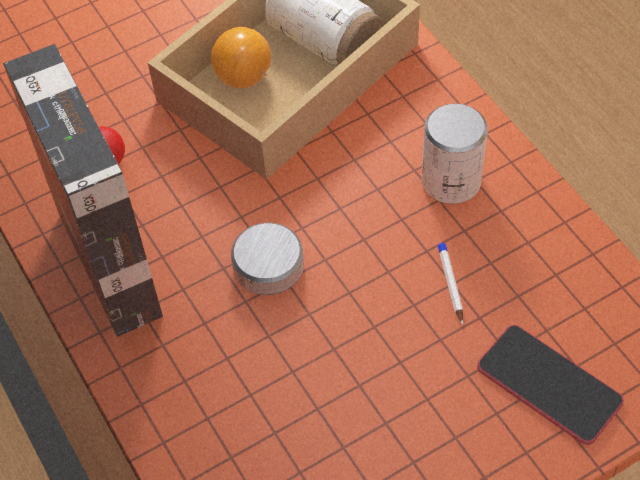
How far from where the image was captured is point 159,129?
1.582 meters

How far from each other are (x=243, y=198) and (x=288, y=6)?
10.60 inches

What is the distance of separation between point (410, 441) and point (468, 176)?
33.1 cm

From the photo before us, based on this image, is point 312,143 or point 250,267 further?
point 312,143

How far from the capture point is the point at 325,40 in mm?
1568

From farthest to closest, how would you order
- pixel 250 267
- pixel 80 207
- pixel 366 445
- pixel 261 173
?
pixel 261 173 → pixel 250 267 → pixel 366 445 → pixel 80 207

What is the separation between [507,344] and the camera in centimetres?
137.7

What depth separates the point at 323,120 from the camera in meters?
1.560

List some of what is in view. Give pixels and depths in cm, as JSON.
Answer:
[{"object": "phone", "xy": [550, 384], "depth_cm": 134.7}, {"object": "pencil", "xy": [451, 281], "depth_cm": 142.5}]

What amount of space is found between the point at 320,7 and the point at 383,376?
1.642ft

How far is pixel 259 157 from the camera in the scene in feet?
4.923

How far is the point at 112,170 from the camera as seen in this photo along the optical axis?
1.193 metres

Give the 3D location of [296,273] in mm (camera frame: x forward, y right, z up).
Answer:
(1424, -27, -39)

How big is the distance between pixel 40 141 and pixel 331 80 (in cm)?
42.9

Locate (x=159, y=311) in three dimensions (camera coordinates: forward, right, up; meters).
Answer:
(1.410, -0.186, -0.083)

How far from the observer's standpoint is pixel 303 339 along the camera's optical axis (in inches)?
55.10

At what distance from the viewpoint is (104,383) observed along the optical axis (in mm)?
1377

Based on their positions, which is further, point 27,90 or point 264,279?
point 264,279
